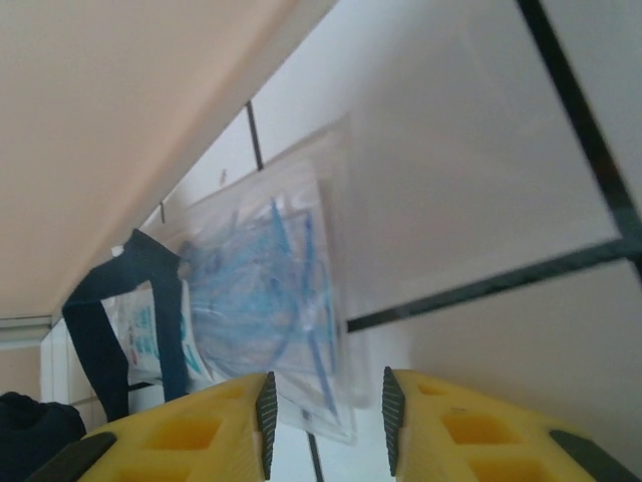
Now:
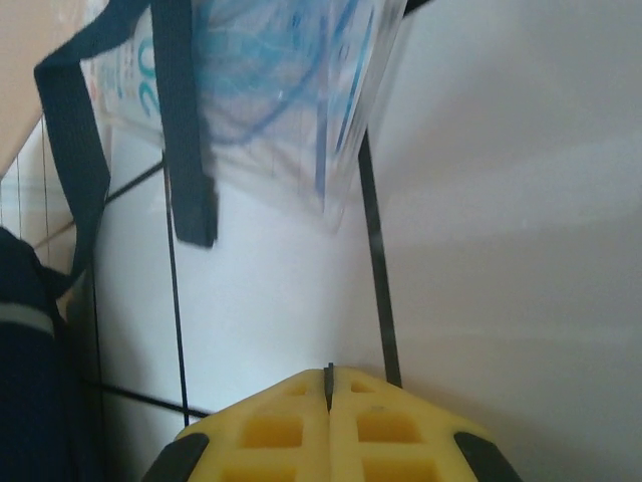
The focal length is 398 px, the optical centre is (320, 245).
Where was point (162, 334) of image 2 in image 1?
out of view
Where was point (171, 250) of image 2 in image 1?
hidden
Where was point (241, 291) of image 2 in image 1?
out of view
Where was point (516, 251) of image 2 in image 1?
out of view
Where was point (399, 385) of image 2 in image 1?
on the gripper
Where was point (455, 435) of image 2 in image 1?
on the gripper
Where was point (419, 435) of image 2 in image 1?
on the gripper
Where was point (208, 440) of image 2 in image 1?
on the gripper
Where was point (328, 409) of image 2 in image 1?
on the gripper
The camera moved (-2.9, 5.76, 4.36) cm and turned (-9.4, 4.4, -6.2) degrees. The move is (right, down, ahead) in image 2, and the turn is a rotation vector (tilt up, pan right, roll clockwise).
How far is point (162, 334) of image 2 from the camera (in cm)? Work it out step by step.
Match in image 1: out of view, so can't triangulate
Depth by eye ≈ 16.8 cm
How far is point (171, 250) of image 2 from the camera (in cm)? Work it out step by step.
Match in image 1: hidden, so can't triangulate
Depth by eye ≈ 16.1 cm
